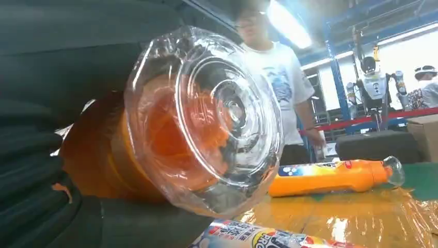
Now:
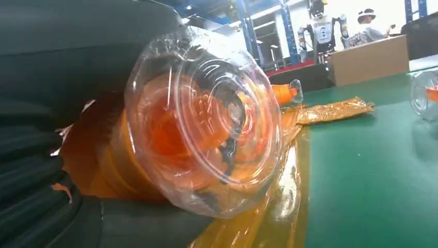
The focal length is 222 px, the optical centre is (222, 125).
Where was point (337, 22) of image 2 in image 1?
[391, 78]
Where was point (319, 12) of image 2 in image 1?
[371, 68]
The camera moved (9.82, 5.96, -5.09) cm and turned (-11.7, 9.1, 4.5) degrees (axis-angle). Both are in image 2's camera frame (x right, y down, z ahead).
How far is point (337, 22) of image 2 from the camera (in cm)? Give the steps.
Match in image 1: (391, 78)
Lens distortion: small
With the camera's turn undone = (391, 78) rotated by (11.7, -9.1, -4.5) degrees = (344, 24)
Disparity in x = 344 - 337 = 7 px, too small to triangulate
Depth ~ 327.8 cm
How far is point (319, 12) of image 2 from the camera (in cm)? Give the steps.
Match in image 1: (371, 68)
Lens distortion: small
With the camera's turn undone = (371, 68) rotated by (11.7, -9.1, -4.5) degrees = (327, 13)
Disparity in x = 327 - 319 = 8 px, too small to triangulate
Depth ~ 324.8 cm
